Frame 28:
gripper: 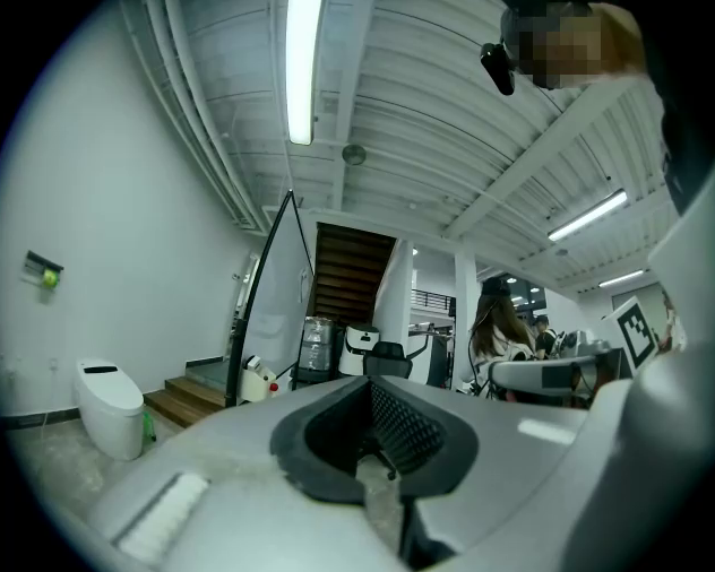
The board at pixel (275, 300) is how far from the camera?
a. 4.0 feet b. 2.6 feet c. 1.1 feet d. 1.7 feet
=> b
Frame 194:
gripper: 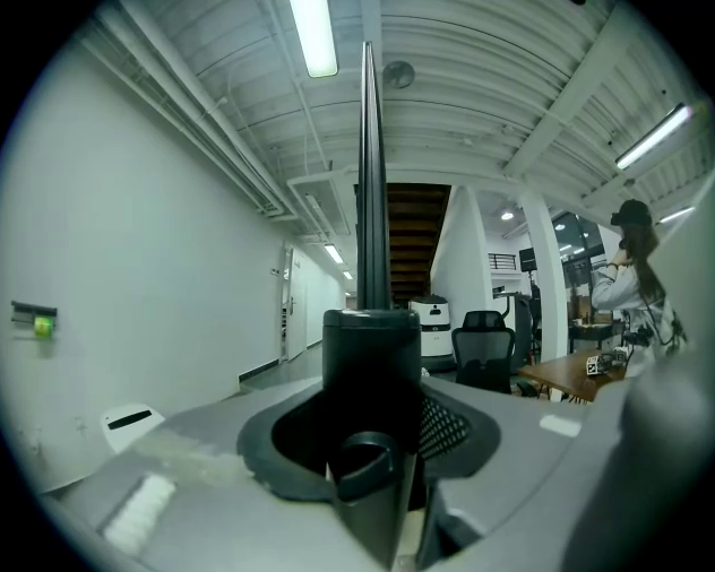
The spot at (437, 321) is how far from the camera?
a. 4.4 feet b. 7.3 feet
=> b
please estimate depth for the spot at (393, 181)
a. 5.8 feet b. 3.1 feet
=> a
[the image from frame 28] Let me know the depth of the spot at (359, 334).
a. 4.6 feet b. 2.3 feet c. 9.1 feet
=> c
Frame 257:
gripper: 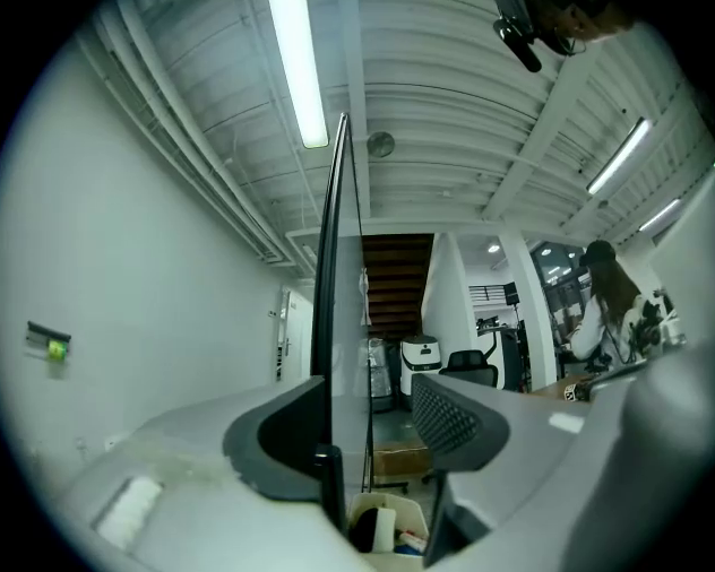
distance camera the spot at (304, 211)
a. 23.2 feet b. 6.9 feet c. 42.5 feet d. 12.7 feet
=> b
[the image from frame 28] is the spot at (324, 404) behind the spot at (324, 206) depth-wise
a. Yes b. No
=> b
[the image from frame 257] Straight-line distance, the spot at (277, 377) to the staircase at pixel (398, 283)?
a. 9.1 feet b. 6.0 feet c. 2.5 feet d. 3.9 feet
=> a
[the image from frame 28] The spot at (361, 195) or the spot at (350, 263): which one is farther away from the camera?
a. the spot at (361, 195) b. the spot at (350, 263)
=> b
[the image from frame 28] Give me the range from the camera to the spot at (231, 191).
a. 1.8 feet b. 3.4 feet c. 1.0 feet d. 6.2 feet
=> d
